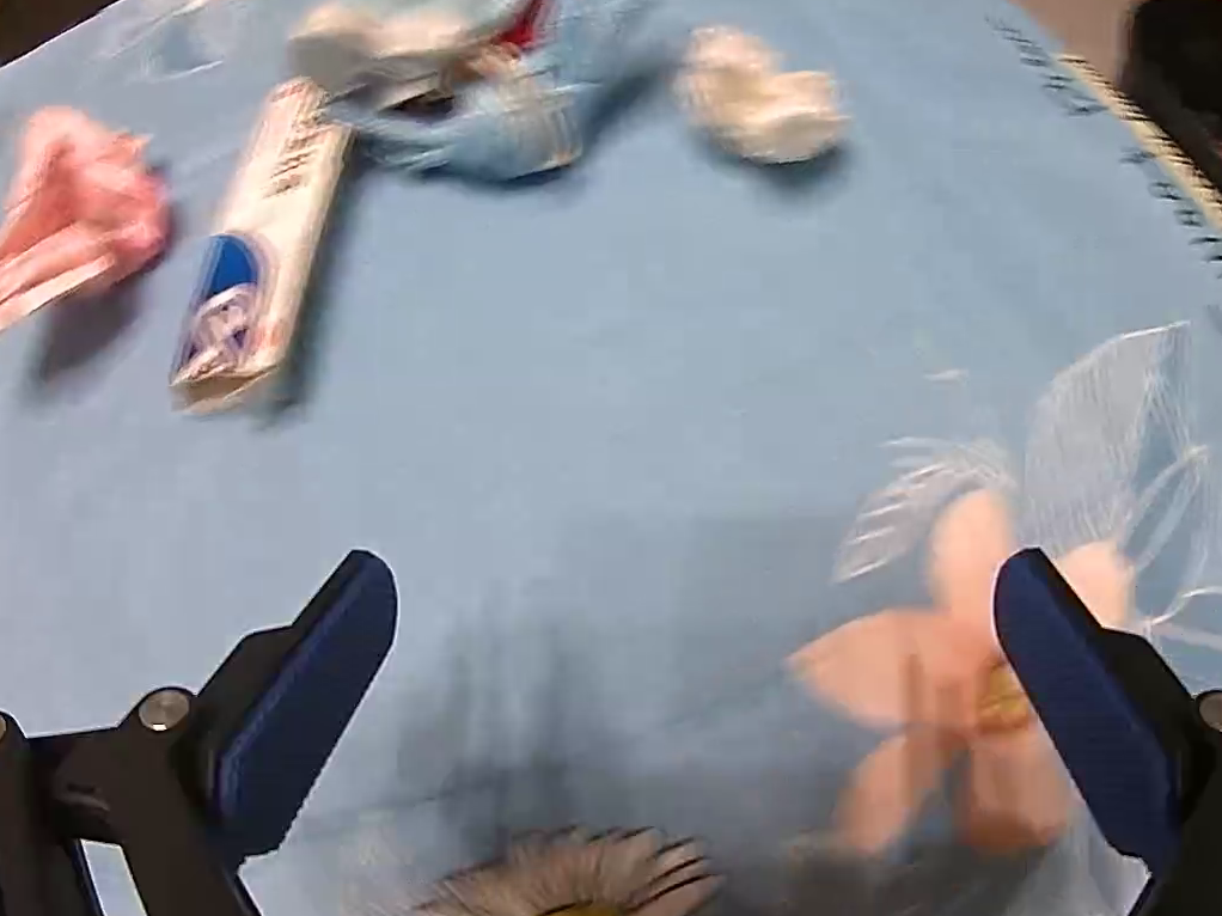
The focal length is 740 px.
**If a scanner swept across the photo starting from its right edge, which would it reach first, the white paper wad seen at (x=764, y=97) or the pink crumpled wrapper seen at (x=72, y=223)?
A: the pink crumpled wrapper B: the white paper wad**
B

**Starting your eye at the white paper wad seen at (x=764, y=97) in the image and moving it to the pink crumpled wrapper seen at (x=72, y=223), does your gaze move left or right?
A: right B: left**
B

